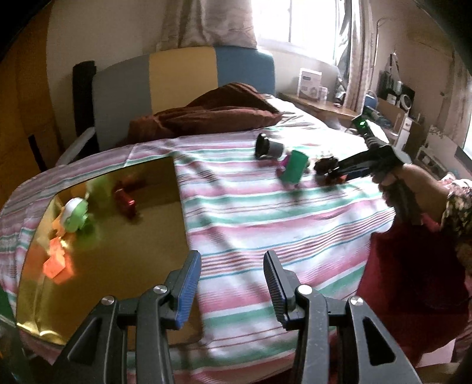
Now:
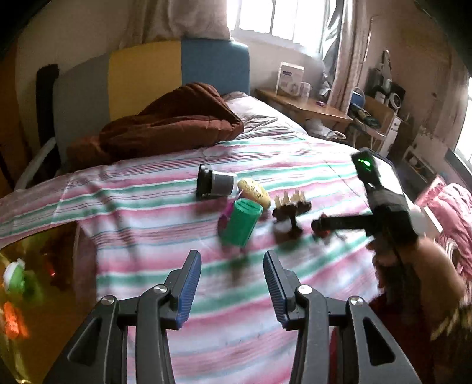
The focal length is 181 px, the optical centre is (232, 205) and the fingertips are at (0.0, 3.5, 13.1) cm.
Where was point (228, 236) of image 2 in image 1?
[286, 177]
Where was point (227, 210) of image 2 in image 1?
[281, 165]
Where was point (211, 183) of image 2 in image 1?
[268, 147]
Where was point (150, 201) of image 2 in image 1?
[220, 158]
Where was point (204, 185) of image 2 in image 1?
[263, 148]
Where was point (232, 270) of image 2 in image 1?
[292, 196]
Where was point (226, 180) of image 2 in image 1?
[279, 146]
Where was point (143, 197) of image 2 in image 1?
[213, 155]
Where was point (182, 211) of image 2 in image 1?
[247, 165]
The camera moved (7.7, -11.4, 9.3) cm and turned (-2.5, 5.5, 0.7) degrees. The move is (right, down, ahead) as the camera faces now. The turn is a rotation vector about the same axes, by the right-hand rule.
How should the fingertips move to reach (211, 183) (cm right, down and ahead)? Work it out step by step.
Same point in image 1: (268, 147)
Lens distortion: too large to triangulate
Depth by eye ≈ 29.2 cm
Right of the camera = (x - centre x) × depth / focal length = (211 - 232) × 29.2 / 181 = -3.4 cm
Down from the camera = (y - centre y) × depth / focal length = (183 - 205) × 29.2 / 181 = -3.5 cm
Offset = (right, down, depth) - fingertips = (-3.4, -3.5, 29.2) - (0.0, 3.5, 13.1) = (-3.4, -7.0, 16.1) cm
Between the fingers? no
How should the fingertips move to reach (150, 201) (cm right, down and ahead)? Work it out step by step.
Same point in image 1: (220, 158)
Lens distortion: small
Without the rotation = (220, 158) rotated by (2.5, -5.5, -0.7) degrees = (201, 149)
Disparity in y = 149 - 201 = -52 px
Pixels from centre = 149 - 205 = -56 px
Depth = (focal length × move down - pixels from centre × move ahead) / disparity = (181 × (-11.4) - (-56) × 9.3) / (-52) = (-2063.4 - (-520.8)) / (-52) = -1542.6 / (-52) = 29.7 cm
Right of the camera ≈ -14.5 cm
Down from the camera ≈ -0.6 cm
Offset = (right, down, depth) - fingertips = (-14.5, -0.6, 29.7) - (0.0, 3.5, 13.1) = (-14.5, -4.1, 16.6) cm
Between the fingers? no
